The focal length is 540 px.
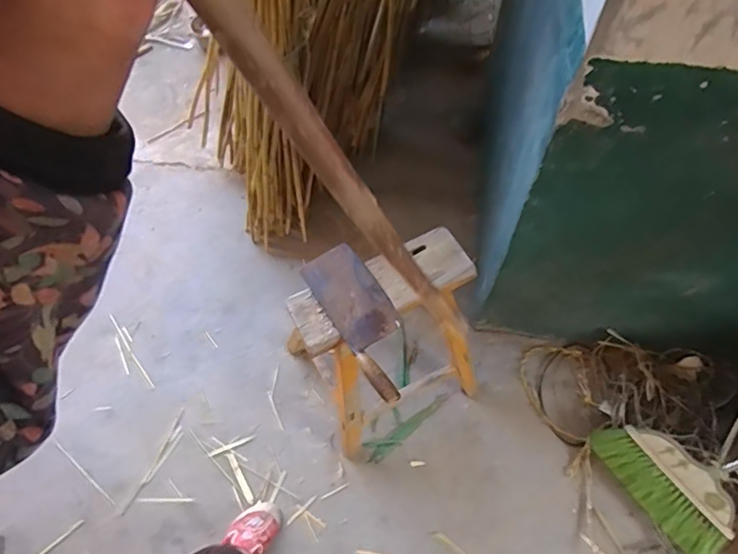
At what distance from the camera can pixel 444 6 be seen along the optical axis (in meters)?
2.05

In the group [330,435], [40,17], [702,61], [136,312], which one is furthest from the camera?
[136,312]

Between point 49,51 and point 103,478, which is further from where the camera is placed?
point 103,478

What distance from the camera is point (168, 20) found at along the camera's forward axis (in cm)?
211.0

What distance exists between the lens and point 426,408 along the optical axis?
1320 millimetres

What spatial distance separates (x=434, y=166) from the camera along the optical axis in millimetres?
1773

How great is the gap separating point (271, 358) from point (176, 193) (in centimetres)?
62.3

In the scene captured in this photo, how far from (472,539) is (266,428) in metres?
0.54

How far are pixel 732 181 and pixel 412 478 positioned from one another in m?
0.87

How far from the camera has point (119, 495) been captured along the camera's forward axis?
1.24 m

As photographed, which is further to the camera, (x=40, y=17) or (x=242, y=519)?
(x=242, y=519)

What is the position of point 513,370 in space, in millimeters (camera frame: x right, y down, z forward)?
(367, 236, 1363)

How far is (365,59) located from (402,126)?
445 mm

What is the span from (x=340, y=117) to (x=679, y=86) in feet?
3.26

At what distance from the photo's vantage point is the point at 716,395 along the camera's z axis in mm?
1263

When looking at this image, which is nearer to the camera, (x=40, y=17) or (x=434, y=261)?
(x=40, y=17)

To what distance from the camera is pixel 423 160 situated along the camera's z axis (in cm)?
177.9

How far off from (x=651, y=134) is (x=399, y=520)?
927mm

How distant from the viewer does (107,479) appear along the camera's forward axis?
125.5cm

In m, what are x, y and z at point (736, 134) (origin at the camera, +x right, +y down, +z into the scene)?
(0.496, -0.192, 0.731)

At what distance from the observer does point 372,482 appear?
4.099 feet

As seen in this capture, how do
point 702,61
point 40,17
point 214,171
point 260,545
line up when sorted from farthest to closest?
point 214,171 > point 260,545 > point 702,61 > point 40,17

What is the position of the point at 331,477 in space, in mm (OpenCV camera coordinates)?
(-88, 471, 1259)
